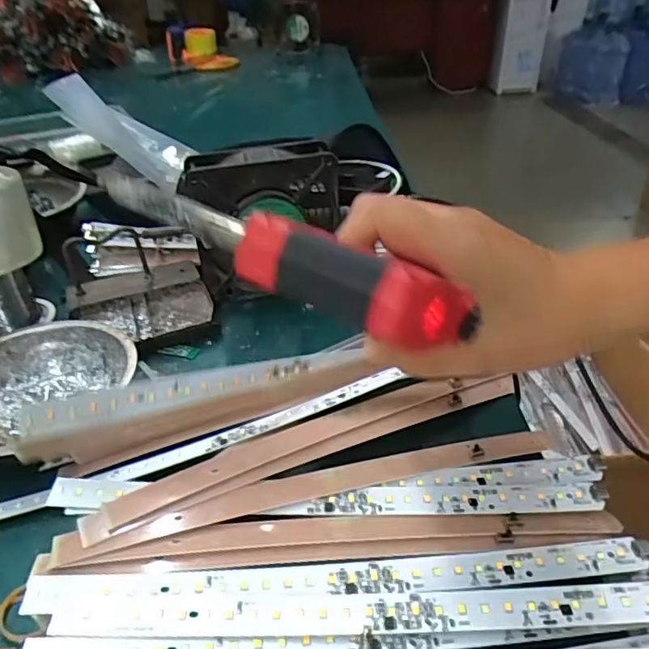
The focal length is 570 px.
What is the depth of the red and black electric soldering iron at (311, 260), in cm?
23.5
